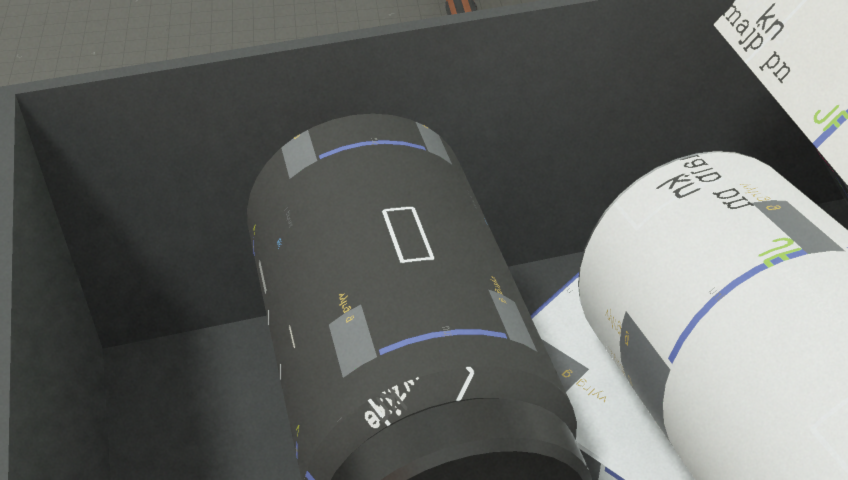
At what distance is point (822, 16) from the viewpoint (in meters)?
0.307

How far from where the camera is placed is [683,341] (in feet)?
0.796

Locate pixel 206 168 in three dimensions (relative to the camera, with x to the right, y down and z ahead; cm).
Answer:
(-7.3, -2.4, 36.3)

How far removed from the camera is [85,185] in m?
0.355

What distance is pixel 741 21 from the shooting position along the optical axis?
0.331 metres

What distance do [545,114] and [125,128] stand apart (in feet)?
0.471

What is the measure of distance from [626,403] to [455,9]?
29.8 centimetres

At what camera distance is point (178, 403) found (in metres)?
0.388

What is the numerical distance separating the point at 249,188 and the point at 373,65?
0.204ft

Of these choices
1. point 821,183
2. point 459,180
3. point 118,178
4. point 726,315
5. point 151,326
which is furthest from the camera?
point 821,183

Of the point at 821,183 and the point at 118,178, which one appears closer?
the point at 118,178

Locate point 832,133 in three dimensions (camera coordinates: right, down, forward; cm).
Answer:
(11.0, -2.9, 29.2)

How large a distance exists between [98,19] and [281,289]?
351 mm

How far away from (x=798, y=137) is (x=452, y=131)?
145 millimetres

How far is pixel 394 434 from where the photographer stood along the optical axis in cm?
23.1

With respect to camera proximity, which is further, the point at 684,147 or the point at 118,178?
the point at 684,147

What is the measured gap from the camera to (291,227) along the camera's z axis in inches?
11.33

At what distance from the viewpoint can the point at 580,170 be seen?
0.408 m

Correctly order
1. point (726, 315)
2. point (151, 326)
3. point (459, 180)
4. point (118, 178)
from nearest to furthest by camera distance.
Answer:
point (726, 315) → point (459, 180) → point (118, 178) → point (151, 326)

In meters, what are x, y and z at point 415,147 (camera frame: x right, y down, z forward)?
(-0.002, -0.026, 0.303)

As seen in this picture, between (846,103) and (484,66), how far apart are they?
0.393 feet

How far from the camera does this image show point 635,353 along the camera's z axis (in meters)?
0.262

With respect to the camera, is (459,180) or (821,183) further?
(821,183)
